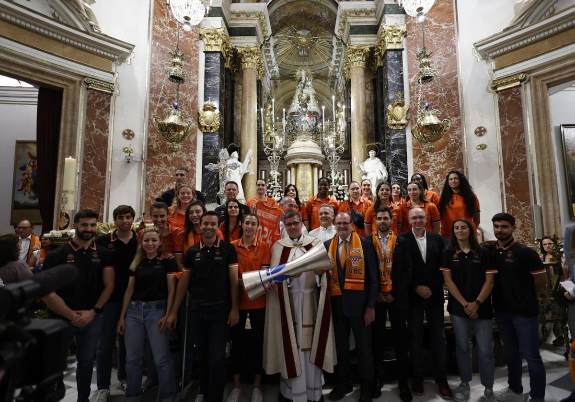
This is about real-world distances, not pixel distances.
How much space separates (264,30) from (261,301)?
494 inches

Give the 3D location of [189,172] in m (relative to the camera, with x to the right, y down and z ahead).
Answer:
(-2.88, -0.86, 10.09)

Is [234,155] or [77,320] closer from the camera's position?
[77,320]

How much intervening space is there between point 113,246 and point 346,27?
1228 cm

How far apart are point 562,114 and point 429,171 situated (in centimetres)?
572

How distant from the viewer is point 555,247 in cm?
573

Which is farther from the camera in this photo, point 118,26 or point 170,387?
point 118,26

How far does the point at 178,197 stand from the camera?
4.67 meters

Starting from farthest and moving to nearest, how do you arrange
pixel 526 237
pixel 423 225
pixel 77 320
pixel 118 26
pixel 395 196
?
pixel 118 26 → pixel 526 237 → pixel 395 196 → pixel 423 225 → pixel 77 320

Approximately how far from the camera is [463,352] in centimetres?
352

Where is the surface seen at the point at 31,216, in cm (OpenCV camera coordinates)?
(-852, 50, 1137)

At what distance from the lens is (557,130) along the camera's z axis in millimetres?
11078

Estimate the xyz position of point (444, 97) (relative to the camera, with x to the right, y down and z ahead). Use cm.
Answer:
(438, -290, 952)

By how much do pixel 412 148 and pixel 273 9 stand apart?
9.06m

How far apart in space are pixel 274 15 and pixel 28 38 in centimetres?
1004

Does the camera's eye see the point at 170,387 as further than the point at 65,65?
No

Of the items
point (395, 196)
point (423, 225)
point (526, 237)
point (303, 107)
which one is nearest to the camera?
point (423, 225)

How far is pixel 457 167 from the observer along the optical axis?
9234 millimetres

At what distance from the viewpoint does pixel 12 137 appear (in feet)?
38.2

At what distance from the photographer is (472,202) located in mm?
4793

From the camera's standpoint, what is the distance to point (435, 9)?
32.4 feet

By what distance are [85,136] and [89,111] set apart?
664 mm

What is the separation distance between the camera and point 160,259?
3.43 metres
